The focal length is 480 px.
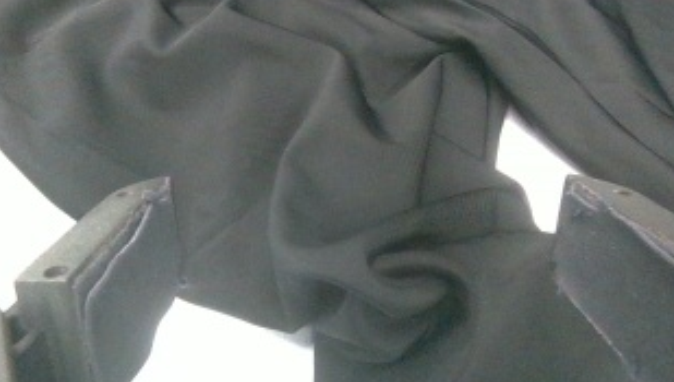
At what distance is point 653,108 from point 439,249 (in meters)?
0.150

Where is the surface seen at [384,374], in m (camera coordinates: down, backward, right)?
(0.064, -0.170, 0.017)

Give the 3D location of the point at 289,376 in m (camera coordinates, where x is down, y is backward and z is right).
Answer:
(0.057, -0.147, -0.015)

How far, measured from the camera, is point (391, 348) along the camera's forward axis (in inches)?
6.69

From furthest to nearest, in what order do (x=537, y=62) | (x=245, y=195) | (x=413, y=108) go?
1. (x=537, y=62)
2. (x=413, y=108)
3. (x=245, y=195)

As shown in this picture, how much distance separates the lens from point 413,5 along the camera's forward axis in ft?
0.845

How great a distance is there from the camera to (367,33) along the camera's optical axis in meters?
0.241

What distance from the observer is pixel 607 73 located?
0.256 m

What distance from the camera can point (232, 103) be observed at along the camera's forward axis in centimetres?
20.7

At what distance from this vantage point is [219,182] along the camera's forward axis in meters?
0.192

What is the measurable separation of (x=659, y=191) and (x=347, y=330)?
162mm

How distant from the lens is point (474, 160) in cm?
21.2

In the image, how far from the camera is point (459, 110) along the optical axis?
8.90 inches

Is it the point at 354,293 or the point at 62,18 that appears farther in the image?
the point at 62,18

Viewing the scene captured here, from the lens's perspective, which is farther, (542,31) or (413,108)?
(542,31)

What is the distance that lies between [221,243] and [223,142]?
1.74 inches

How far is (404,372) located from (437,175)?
8.2cm

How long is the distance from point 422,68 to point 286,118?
0.250ft

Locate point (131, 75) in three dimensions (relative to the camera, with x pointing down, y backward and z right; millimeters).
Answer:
(-47, -188, -84)

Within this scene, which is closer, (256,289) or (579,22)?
(256,289)

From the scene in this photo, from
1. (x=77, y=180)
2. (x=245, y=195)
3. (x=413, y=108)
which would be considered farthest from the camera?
(x=413, y=108)

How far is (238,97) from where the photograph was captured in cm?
20.9

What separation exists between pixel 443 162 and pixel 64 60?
0.167 metres
